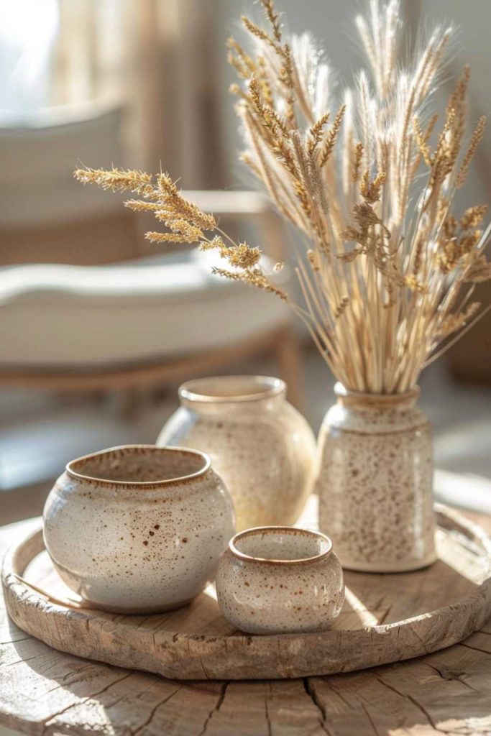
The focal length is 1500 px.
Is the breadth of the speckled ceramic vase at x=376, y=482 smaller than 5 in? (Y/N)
Y

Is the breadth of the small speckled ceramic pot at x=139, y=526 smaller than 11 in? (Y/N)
Y

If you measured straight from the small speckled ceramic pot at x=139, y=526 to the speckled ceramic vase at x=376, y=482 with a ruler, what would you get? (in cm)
~22.1 cm

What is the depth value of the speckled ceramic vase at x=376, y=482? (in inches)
~47.8 in

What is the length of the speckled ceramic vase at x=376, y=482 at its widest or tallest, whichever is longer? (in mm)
~146 mm

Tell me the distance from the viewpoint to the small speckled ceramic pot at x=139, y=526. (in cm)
~109.3 cm

